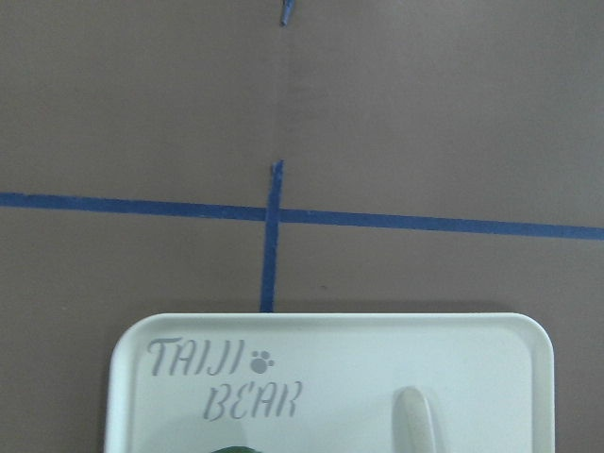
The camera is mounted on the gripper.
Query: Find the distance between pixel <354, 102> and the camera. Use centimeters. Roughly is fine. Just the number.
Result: 33
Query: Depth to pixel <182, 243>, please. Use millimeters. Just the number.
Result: 306
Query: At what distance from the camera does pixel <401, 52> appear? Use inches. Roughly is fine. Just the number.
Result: 13
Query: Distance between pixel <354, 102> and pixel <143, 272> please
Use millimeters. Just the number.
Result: 196
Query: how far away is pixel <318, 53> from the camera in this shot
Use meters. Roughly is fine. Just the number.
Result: 0.33
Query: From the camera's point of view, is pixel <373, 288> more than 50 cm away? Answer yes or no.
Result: no
